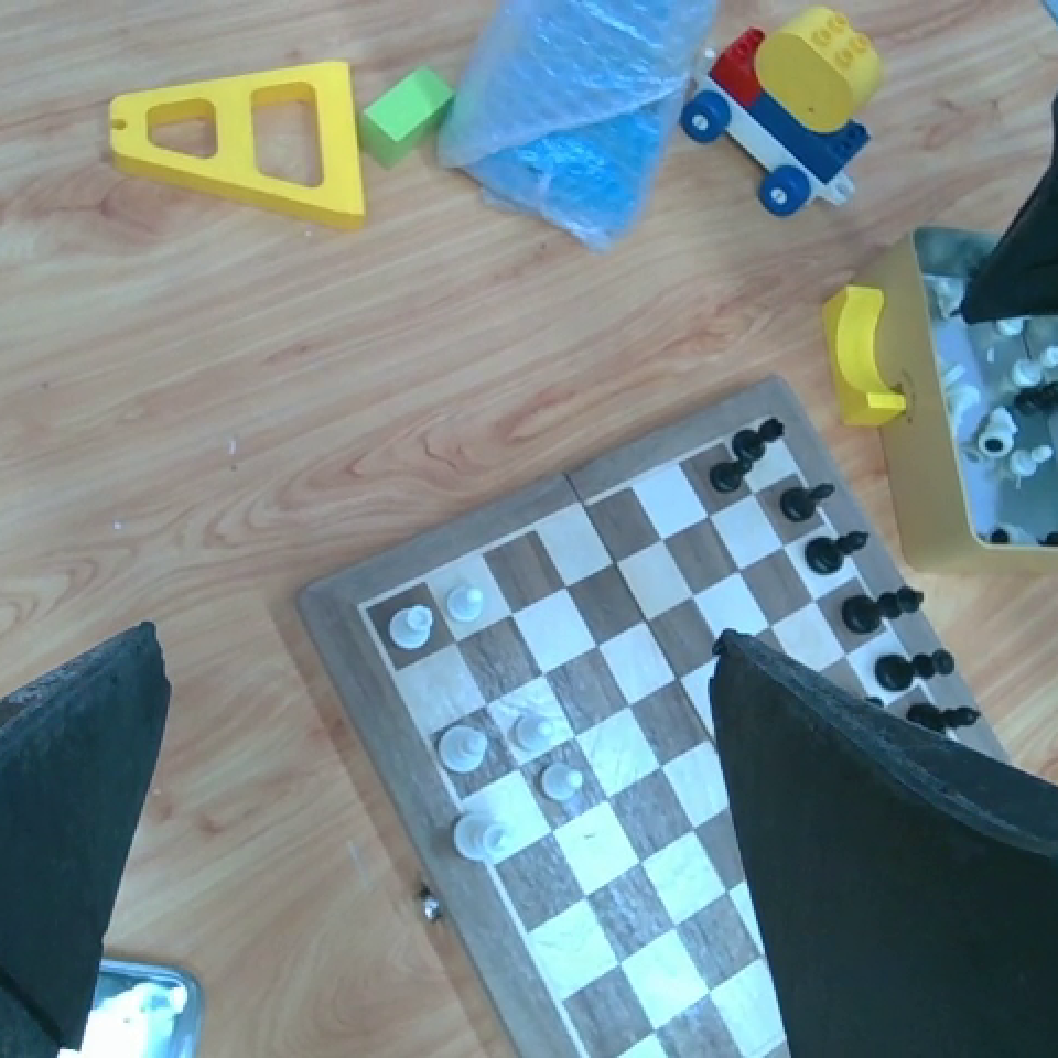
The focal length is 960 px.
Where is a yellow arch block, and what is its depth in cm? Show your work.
Location: (873, 402)
Opposite edges: (848, 287), (877, 423)
Size in pixels = √((877 - 848)² + (423 - 287)²) = 139 px
Actual size ≈ 8.2 cm
Depth = focal length × actual size / size in pixels = 960 × 8.2 / 139 = 56.6 cm
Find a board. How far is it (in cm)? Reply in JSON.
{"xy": [620, 560], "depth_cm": 45.6}
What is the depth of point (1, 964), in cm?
9.3
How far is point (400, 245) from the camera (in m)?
0.507
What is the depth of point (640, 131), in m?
0.474
